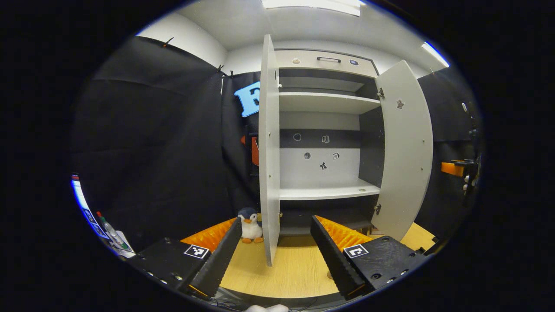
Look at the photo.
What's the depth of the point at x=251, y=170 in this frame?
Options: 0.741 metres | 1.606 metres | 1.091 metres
1.091 metres
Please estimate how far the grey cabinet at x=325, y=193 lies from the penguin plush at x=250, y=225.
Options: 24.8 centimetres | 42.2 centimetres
42.2 centimetres
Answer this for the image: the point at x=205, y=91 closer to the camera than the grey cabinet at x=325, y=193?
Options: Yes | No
No
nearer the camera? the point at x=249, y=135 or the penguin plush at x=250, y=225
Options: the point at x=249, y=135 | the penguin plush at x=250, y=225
the penguin plush at x=250, y=225
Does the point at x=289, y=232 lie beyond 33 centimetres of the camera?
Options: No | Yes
Yes
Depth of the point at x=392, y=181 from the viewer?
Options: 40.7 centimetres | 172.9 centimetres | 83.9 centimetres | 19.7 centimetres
40.7 centimetres
